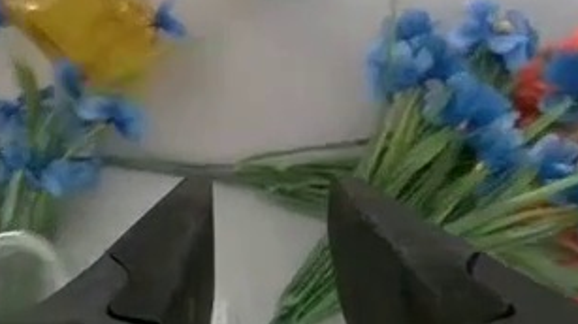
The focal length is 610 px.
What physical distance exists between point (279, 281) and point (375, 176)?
0.237ft

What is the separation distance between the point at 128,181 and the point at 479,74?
18.9cm

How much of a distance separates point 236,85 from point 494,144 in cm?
14.0

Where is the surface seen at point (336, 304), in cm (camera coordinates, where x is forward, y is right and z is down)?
(27.2, 1.9, 6.0)

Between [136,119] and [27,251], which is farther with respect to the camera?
[136,119]

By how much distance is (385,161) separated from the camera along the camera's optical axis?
276 mm

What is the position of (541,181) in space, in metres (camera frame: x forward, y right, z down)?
(0.264, 0.101, 0.007)

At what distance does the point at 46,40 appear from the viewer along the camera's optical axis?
296 mm

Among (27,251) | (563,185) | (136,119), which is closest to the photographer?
(27,251)

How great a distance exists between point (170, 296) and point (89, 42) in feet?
0.885

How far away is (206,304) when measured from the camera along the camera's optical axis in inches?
3.41

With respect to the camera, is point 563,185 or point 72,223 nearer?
point 563,185

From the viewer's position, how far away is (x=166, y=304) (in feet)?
0.202

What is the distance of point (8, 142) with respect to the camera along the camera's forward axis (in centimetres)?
32.3

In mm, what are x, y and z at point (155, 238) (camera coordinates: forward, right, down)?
(76, -17, 10)

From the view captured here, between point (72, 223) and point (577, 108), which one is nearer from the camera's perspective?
point (577, 108)

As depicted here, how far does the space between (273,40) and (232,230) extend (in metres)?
0.108

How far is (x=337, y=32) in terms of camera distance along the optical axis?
0.332 meters

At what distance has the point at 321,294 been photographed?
272mm

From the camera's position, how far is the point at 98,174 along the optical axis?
341 mm

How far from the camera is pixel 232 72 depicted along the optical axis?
13.39 inches

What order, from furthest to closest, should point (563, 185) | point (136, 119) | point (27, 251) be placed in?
point (136, 119) → point (563, 185) → point (27, 251)

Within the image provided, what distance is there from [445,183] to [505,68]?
0.056m
